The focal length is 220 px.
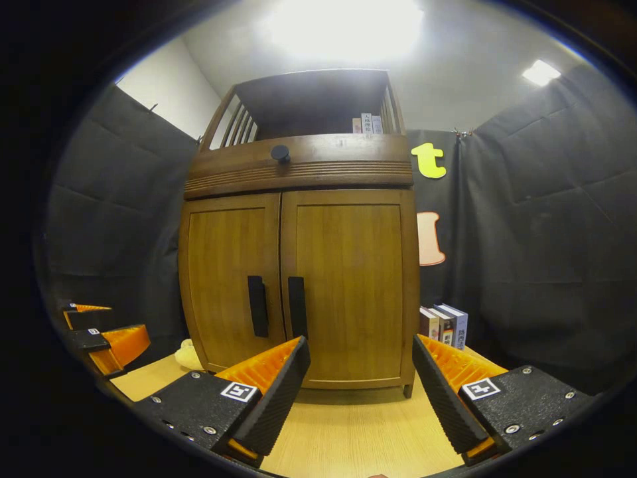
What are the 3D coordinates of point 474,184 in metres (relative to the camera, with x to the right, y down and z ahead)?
(0.786, -0.331, 0.847)

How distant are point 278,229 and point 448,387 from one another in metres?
0.404

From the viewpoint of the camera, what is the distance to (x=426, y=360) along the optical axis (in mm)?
96

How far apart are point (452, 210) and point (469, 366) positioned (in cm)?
116.3

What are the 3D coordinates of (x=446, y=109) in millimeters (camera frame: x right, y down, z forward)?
(863, -1102, 1078)

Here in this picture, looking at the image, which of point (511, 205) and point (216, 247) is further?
point (511, 205)

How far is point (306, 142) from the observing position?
1.466 feet

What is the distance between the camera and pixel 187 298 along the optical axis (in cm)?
44.2

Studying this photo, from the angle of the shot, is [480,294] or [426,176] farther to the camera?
[426,176]

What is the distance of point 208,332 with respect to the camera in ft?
1.415

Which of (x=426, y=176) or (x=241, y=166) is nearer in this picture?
(x=241, y=166)

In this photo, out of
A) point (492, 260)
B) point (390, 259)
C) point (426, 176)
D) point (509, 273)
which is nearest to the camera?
point (390, 259)

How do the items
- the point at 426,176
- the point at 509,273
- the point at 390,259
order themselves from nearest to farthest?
the point at 390,259 → the point at 509,273 → the point at 426,176

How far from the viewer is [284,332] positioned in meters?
0.404

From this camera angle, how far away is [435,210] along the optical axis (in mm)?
1025

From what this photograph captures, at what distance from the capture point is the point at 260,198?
17.41 inches

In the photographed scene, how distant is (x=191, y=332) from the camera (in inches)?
17.18

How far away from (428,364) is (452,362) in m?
0.014

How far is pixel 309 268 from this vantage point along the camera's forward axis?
411 mm

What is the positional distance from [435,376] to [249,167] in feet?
1.672

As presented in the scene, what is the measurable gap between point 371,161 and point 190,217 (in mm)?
449

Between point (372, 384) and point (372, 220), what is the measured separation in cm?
43.8

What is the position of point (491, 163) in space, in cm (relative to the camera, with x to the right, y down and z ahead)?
(81.9, -44.0, 72.6)
